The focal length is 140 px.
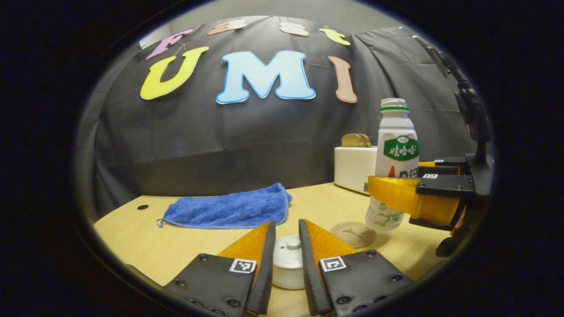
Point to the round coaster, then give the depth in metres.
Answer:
(353,234), 0.235 metres

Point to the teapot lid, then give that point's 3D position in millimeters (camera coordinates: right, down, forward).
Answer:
(288, 255), at (3, 88, 93)

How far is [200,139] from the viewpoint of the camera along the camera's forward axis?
1.608 ft

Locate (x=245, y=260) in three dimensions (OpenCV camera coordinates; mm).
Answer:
(-25, 69, 65)

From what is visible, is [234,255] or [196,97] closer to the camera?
[234,255]

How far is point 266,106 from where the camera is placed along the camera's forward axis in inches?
21.01

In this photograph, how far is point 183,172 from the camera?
0.489m

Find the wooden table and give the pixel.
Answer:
[145,246]

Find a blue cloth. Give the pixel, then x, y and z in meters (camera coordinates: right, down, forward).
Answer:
(229,211), at (-0.150, 0.152, 0.340)

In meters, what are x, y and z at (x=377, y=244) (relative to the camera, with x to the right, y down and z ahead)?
(0.174, 0.177, 0.180)

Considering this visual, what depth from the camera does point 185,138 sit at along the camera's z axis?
0.470 metres

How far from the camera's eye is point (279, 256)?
0.303ft

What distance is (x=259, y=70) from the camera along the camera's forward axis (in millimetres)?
501

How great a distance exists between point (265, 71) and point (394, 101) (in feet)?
1.900

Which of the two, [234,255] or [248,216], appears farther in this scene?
[248,216]

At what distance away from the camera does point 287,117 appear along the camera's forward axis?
56.2 cm

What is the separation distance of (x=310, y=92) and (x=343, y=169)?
1.312ft

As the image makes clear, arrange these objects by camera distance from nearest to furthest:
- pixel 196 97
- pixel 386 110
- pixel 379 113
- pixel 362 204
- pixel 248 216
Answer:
1. pixel 386 110
2. pixel 248 216
3. pixel 362 204
4. pixel 196 97
5. pixel 379 113

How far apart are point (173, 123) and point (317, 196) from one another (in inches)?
26.74

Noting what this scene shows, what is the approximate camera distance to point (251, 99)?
20.31 inches

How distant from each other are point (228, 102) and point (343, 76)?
61.7cm
